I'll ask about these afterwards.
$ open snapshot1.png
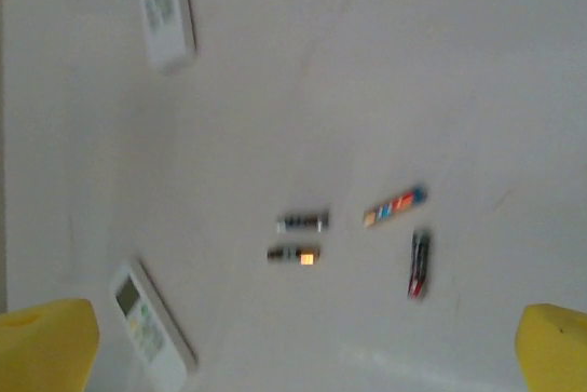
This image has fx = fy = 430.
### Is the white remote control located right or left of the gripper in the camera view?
left

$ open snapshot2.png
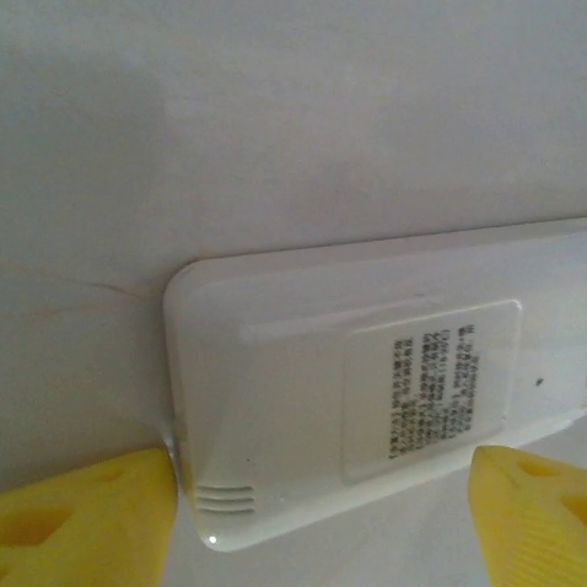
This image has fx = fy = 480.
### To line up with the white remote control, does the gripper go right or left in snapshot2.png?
right

